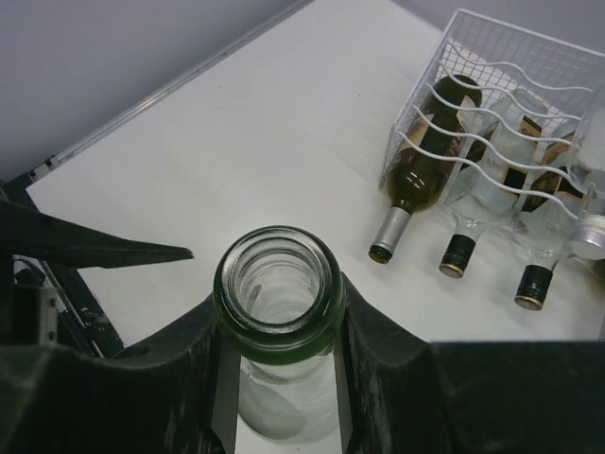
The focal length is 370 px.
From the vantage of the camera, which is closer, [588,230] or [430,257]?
[588,230]

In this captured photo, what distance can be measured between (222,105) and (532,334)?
559 mm

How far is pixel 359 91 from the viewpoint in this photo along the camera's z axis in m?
0.61

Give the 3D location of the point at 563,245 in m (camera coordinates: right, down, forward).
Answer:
(0.304, 0.019, 0.430)

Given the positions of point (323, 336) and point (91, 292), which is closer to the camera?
point (323, 336)

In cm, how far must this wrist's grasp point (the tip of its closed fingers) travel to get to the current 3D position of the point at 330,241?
36.5

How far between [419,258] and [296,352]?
0.43 meters

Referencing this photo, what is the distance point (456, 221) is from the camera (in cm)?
49.6

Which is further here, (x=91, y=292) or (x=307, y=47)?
(x=307, y=47)

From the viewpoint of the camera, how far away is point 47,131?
594mm

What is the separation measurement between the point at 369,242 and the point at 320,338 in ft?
1.36

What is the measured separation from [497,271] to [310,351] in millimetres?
457

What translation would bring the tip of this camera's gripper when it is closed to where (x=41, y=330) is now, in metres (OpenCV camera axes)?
(-0.147, 0.039, 0.064)

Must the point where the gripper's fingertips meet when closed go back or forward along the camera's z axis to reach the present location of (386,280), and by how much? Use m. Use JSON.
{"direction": "forward", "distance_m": 0.338}

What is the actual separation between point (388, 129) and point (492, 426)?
1.922 feet

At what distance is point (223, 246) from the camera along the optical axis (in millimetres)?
518

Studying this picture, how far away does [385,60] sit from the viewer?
0.63 metres

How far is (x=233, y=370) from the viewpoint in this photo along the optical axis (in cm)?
10.9

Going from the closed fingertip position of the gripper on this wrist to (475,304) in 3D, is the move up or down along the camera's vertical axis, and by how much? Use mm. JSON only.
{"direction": "down", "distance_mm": 76}

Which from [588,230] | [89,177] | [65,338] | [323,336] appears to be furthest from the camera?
[89,177]

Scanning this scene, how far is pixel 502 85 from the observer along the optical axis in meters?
0.59

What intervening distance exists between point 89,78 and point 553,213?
686mm

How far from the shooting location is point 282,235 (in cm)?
10.7

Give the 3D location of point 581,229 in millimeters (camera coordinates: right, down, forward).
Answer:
(264, 0, 350)

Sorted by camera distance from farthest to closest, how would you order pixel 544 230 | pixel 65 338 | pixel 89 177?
pixel 89 177 > pixel 65 338 > pixel 544 230

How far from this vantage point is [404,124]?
44.9 centimetres

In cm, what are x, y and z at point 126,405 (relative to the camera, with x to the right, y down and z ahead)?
(-2.5, 2.4, 5.1)
